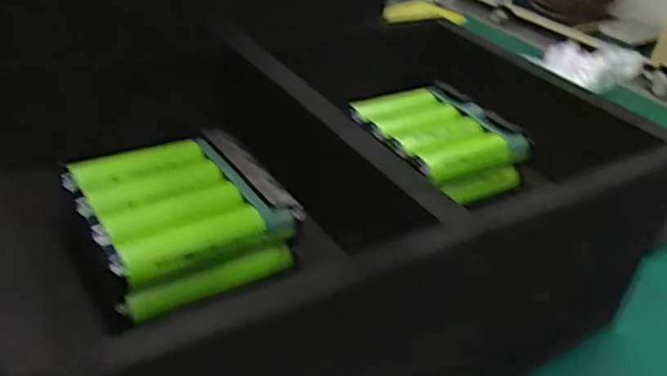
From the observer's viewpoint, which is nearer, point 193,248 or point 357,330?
point 357,330

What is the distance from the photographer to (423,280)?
397 mm

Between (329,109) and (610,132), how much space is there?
1.174 ft

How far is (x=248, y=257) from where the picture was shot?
1.571 ft

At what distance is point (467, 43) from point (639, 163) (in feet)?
0.92

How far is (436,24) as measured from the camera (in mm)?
734

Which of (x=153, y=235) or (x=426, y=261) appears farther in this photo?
(x=153, y=235)

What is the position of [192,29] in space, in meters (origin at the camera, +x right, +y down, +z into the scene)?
(-0.132, -0.149, 0.583)

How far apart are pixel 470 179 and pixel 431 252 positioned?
23.9cm

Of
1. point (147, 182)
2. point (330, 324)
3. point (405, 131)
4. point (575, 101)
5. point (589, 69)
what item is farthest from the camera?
point (589, 69)

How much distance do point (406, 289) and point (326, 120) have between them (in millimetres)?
178

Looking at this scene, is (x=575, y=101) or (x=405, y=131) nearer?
(x=405, y=131)

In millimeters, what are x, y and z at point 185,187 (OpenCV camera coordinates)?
(-114, 0, 477)

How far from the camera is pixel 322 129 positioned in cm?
51.3

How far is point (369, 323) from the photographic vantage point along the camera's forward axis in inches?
15.37

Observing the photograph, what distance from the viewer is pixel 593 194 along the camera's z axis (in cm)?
46.5

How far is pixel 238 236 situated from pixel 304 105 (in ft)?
0.48

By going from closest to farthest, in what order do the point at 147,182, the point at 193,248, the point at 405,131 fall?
the point at 193,248 → the point at 147,182 → the point at 405,131

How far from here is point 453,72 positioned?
2.499 feet

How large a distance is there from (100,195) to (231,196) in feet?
0.31

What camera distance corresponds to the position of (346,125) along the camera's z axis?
0.52 metres

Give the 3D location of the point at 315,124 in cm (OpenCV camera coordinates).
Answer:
(-1.5, -5.3, 52.2)

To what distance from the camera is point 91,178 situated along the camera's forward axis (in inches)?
18.48
